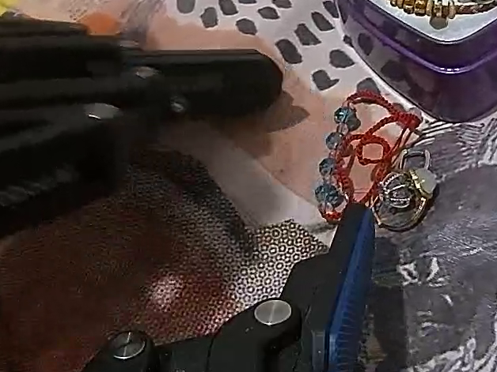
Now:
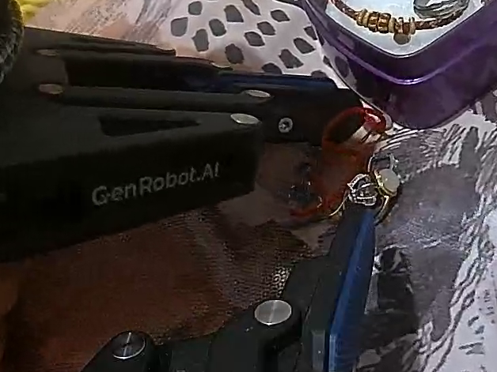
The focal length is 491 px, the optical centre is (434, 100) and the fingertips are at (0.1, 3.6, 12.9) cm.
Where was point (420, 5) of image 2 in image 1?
out of view
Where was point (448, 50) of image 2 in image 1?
[490, 38]
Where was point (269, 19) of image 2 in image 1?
out of view
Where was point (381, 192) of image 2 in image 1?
[417, 194]
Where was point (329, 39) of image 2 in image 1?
[354, 17]
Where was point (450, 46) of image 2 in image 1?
[493, 34]
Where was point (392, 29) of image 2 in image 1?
[430, 12]
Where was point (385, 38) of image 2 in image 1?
[422, 21]
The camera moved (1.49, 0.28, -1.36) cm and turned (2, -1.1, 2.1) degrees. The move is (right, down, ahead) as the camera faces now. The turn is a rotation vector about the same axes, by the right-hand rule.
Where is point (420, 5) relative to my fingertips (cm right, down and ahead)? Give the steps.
Same point in image 1: out of view, so can't triangulate
Estimated depth ≈ 17.8 cm
Right of the camera = (x − centre x) × depth / focal length = (420 − 434) × 17.8 / 491 = -0.5 cm
Down from the camera = (y − centre y) × depth / focal length = (5 − 100) × 17.8 / 491 = -3.4 cm
From the fingertips = (right, down, depth) − fingertips = (-0.5, -3.4, 17.8) − (0.1, 3.6, 12.9) = (-0.6, -7.0, 4.9) cm
Between the fingers? no
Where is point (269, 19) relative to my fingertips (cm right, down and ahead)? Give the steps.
Same point in image 1: out of view, so can't triangulate
Estimated depth ≈ 21.4 cm
Right of the camera ≈ -7.6 cm
Down from the camera ≈ -3.7 cm
From the fingertips = (right, down, depth) − fingertips = (-7.6, -3.7, 21.4) − (0.1, 3.6, 12.9) = (-7.7, -7.3, 8.5) cm
Between the fingers? no
